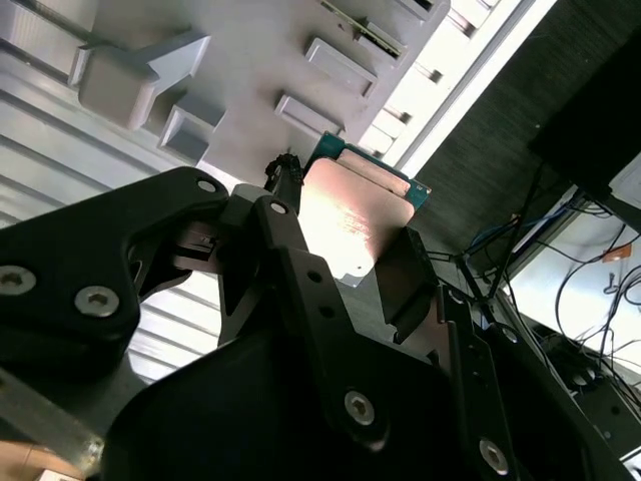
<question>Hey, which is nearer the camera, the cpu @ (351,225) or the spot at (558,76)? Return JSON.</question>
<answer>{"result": "cpu @ (351,225)"}</answer>
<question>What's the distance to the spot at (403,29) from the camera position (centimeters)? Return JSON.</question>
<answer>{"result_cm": 29.2}</answer>
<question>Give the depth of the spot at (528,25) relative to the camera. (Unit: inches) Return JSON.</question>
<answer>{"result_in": 11.8}</answer>
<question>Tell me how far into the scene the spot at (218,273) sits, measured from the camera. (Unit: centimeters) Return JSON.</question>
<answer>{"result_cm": 11.2}</answer>
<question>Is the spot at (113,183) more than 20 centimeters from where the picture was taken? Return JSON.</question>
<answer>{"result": true}</answer>
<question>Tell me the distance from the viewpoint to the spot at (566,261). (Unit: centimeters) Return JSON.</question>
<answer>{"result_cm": 129.0}</answer>
